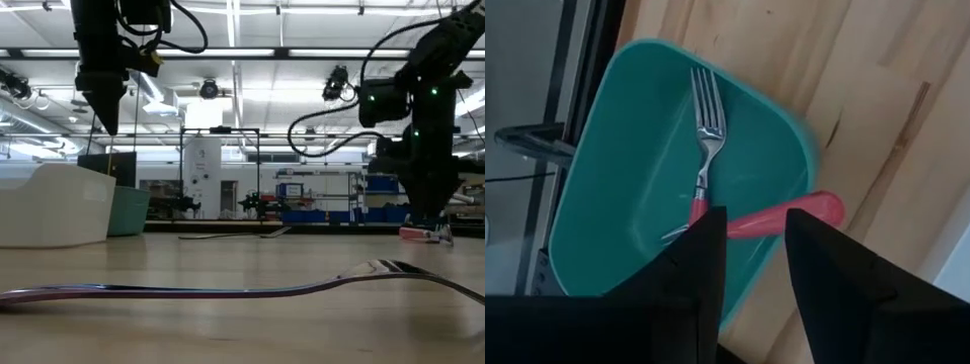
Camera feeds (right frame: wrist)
distance gripper fingertips→the teal tray at x=621, y=183, in metres? No need to be exact. Answer in a sentence.

The gap is 0.22 m.

